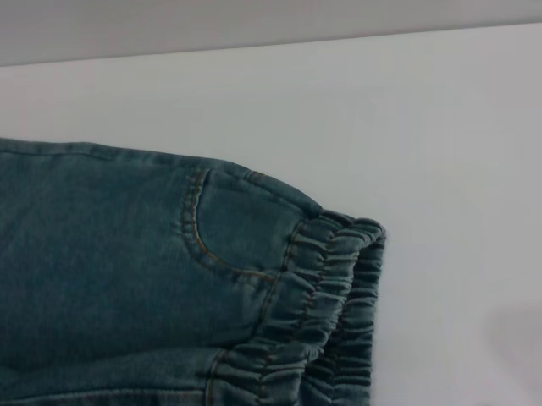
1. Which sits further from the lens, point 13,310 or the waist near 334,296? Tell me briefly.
Between the waist near 334,296 and point 13,310, the more distant from the lens is point 13,310.
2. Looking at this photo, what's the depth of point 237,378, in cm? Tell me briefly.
Seen from the camera, point 237,378 lies at a depth of 25.1 cm.
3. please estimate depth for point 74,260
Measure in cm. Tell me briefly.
Point 74,260 has a depth from the camera of 33.8 cm.
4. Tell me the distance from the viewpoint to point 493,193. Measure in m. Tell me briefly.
Point 493,193 lies at roughly 0.325 m from the camera.
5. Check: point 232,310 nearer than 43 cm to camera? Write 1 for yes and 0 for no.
1
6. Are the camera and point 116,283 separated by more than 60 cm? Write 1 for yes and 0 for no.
0
